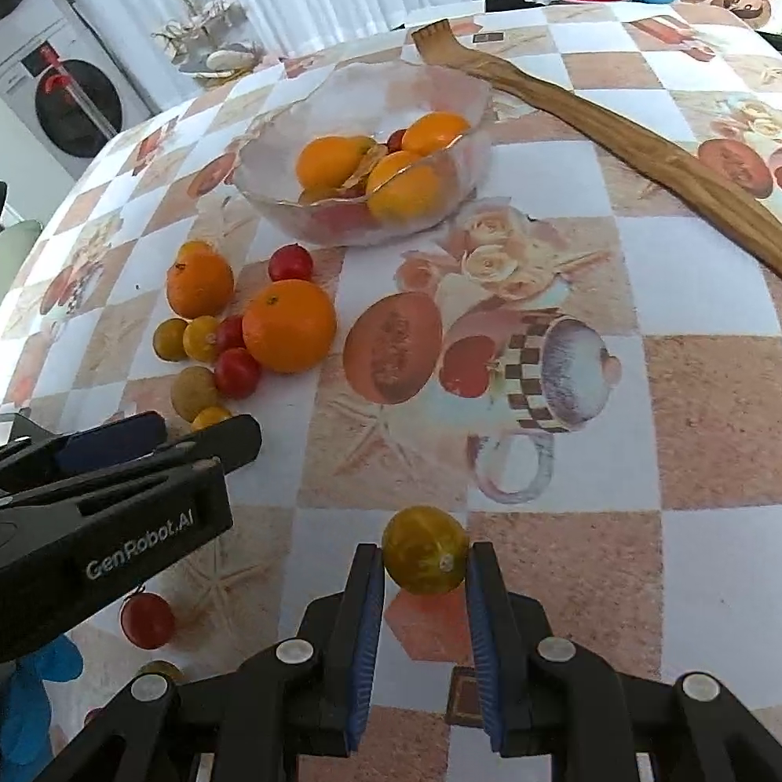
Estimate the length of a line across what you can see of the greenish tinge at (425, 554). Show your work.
Actual size ≈ 2.3 cm
Opposite edges: (425, 506), (425, 597)
Size in pixels = 597 − 506 = 91 px
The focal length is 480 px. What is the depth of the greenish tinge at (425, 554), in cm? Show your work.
Depth = focal length × actual size ÷ size in pixels = 480 × 2.3 ÷ 91 = 12.1 cm
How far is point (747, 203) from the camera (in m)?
0.158
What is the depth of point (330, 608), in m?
0.093
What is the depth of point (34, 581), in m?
0.068
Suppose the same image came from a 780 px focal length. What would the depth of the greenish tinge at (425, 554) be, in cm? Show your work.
Depth = focal length × actual size ÷ size in pixels = 780 × 2.3 ÷ 91 = 19.7 cm
